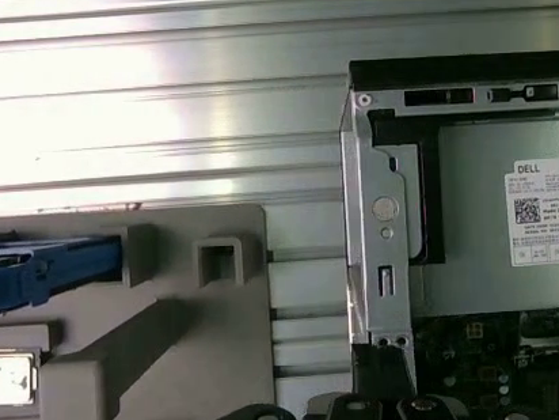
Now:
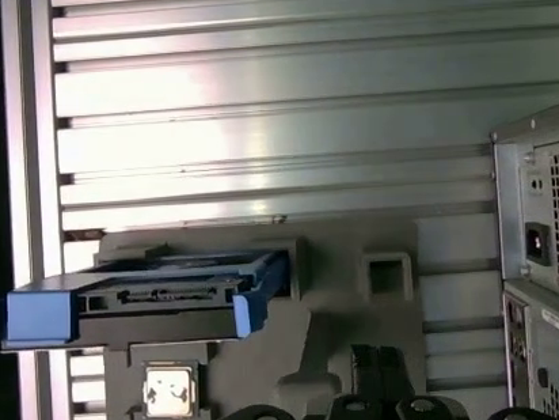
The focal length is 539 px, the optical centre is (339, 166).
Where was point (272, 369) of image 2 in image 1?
hidden
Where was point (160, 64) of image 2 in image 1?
[12, 51]
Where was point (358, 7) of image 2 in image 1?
out of view
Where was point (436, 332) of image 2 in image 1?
[286, 319]
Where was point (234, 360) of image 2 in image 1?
[79, 347]
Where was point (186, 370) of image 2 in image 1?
[27, 357]
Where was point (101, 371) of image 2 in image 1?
out of view
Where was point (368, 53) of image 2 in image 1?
[220, 41]
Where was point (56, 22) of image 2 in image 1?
out of view
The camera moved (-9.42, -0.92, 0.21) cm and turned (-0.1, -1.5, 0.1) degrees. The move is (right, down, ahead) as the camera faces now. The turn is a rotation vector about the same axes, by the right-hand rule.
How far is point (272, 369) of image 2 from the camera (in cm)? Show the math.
Match in image 1: hidden, so can't triangulate
Estimated depth ≈ 36.2 cm
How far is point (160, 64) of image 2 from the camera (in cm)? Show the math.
Match in image 1: (12, 51)
Lens distortion: small
Corrected for the turn = (12, 51) rotated by (0.1, 1.5, -0.1) degrees = (31, 52)
Parallax in x = 31 - 160 = -129 px
Pixels from centre = 31 - 339 = -308 px
Depth = (focal length * move right - pixels from centre * move ahead) / parallax = (539 * (-9.42) - (-308) * 0.21) / (-129) = (-5077.38 - (-64.68)) / (-129) = -5012.7 / (-129) = 38.9 cm
